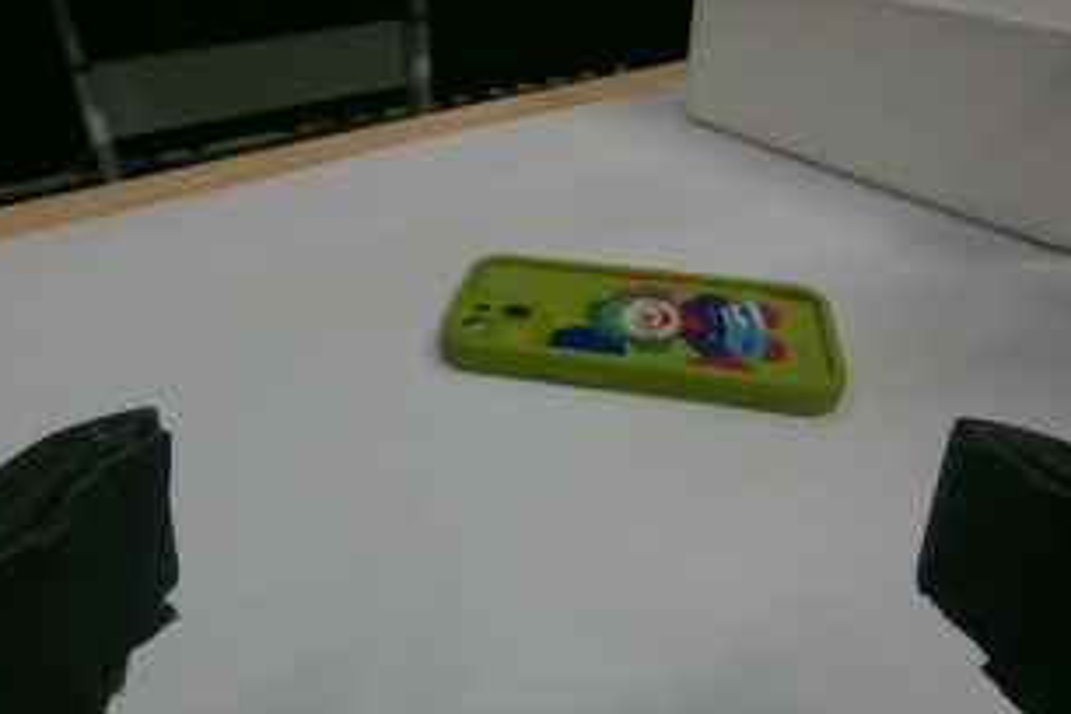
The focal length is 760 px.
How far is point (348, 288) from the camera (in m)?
0.343
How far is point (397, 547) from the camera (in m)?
0.225
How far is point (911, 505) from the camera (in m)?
0.239
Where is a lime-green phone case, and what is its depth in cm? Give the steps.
Position in the image: (684, 334)
Opposite edges: (452, 304), (841, 355)
Size in the image = √((841 - 452)² + (355 - 304)²) = 392 px
True size ≈ 14.9 cm
Distance from the camera = focal length × true size / size in the image = 760 × 14.9 / 392 = 28.9 cm
